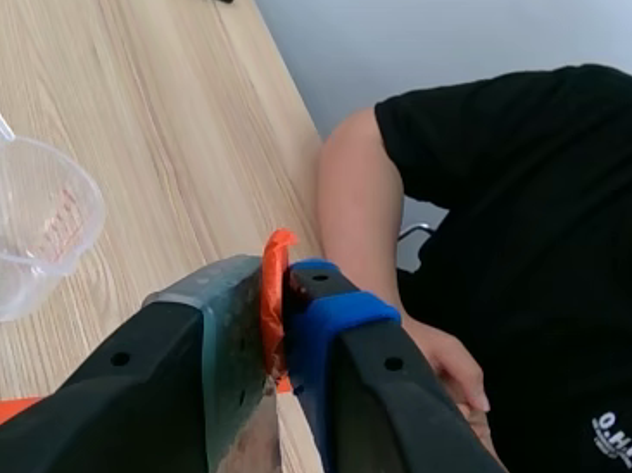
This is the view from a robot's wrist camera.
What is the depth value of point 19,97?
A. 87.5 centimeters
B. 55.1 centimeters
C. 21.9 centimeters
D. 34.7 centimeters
B
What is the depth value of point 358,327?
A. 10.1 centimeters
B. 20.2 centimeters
A
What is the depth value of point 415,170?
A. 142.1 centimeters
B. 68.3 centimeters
B
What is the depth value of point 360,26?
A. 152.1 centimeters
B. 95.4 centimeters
B
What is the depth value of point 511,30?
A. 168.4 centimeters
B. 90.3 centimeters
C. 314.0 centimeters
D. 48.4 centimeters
B
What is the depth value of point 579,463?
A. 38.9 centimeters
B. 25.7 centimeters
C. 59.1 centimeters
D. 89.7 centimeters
C
